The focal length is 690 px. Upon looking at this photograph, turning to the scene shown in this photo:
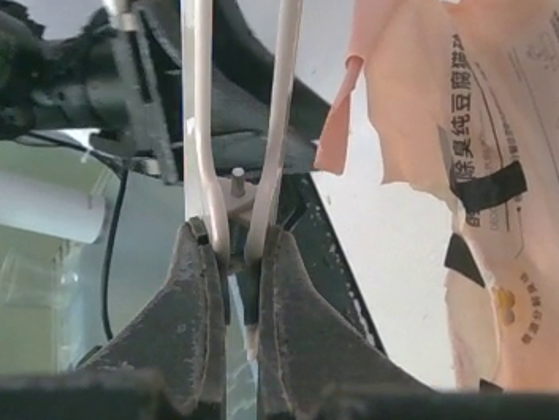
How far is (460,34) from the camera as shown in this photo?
1.351ft

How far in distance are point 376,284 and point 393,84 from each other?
16.7 cm

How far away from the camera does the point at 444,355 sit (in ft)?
1.345

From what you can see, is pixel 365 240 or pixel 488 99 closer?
pixel 488 99

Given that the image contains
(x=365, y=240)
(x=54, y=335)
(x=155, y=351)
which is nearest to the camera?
(x=155, y=351)

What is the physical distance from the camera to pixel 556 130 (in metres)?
0.364

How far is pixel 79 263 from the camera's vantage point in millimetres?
1025

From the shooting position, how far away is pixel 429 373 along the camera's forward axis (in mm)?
417

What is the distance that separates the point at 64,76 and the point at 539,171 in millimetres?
267

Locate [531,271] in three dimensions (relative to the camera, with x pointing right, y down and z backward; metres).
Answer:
(0.125, 0.030, -0.346)

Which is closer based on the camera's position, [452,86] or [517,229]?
[517,229]

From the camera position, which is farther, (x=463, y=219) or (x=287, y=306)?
(x=463, y=219)

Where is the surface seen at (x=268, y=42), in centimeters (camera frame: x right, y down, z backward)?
(-1.1, -17.2, -68.9)

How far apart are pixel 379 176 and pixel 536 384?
20.4cm

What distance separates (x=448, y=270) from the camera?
355mm

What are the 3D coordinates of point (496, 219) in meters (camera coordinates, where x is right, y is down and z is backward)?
(0.114, 0.004, -0.364)

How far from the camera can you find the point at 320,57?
23.60 inches

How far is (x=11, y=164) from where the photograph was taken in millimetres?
946

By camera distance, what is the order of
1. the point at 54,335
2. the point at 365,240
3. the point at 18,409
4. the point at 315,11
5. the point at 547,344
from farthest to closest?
1. the point at 54,335
2. the point at 315,11
3. the point at 365,240
4. the point at 547,344
5. the point at 18,409

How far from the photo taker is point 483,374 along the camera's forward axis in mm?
334

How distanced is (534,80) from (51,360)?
0.852 metres

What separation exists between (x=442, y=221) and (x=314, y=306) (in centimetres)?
34.9

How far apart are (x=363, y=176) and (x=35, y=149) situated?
60.1 centimetres
